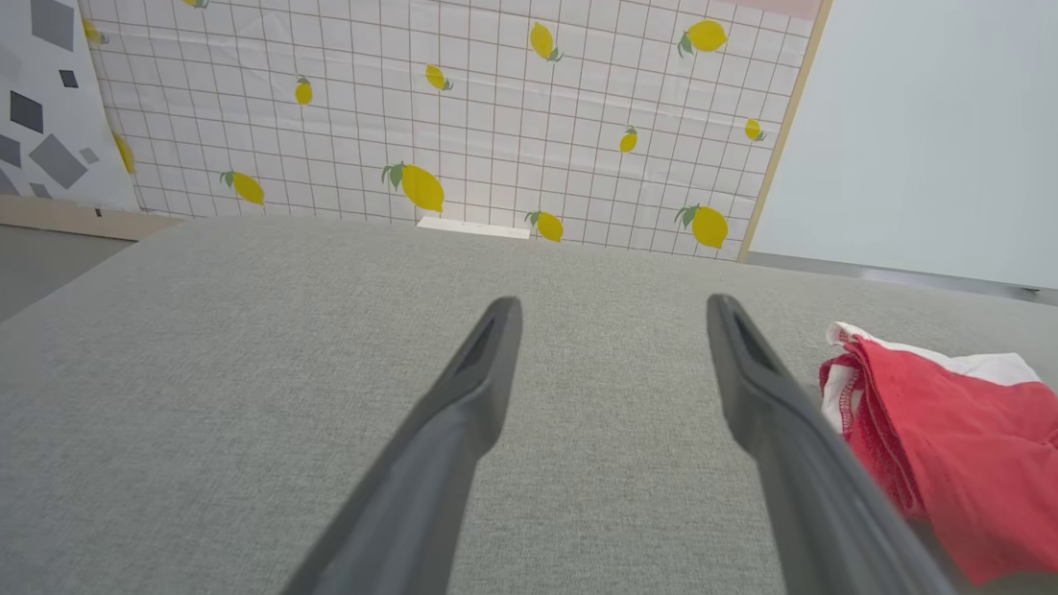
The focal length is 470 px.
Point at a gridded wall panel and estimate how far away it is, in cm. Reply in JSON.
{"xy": [414, 141], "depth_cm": 87.5}
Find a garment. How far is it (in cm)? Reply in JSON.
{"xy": [980, 459], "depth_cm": 21.0}
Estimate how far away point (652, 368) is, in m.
0.298
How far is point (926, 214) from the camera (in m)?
1.153
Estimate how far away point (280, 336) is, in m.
0.280
